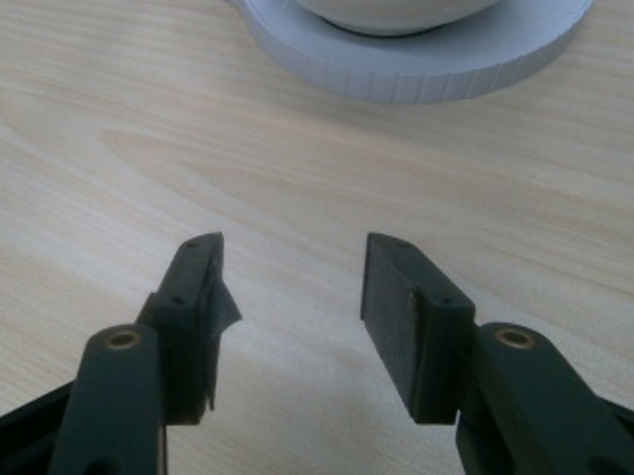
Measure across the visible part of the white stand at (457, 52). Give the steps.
Real size ≈ 13.0 cm
Edges: (266, 52), (561, 52)
Size in pixels = 561 - 266 = 295 px
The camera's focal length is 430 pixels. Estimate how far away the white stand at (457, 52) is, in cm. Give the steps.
Distance from the camera = focal length × real size / size in pixels = 430 × 13.0 / 295 = 18.9 cm
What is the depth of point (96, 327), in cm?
15.4
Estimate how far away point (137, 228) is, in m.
0.172
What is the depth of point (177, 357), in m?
0.072
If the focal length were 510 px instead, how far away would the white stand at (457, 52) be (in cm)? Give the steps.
Distance from the camera = focal length × real size / size in pixels = 510 × 13.0 / 295 = 22.5 cm
